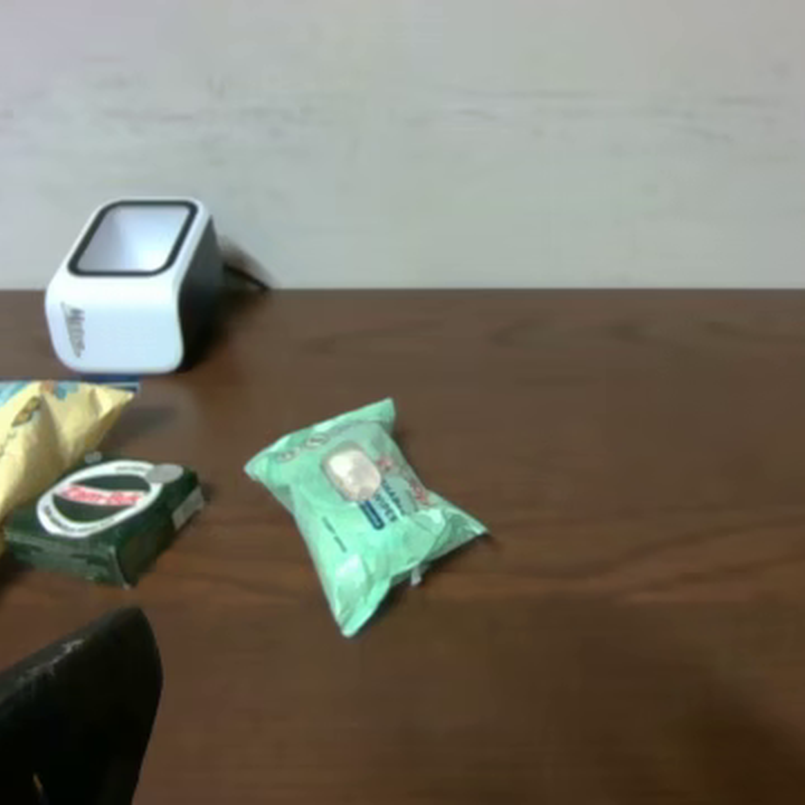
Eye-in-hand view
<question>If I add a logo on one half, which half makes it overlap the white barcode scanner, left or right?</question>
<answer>left</answer>
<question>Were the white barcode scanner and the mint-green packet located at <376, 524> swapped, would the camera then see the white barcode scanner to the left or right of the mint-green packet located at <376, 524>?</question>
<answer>right</answer>
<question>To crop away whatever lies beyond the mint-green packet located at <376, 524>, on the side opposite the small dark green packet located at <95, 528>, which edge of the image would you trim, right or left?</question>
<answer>right</answer>
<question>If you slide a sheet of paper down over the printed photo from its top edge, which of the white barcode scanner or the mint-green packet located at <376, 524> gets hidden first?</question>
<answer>the white barcode scanner</answer>
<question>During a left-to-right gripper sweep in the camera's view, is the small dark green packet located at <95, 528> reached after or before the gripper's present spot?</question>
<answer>before</answer>
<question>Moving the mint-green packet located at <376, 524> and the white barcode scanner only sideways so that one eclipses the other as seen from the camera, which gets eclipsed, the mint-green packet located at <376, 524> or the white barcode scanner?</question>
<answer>the white barcode scanner</answer>
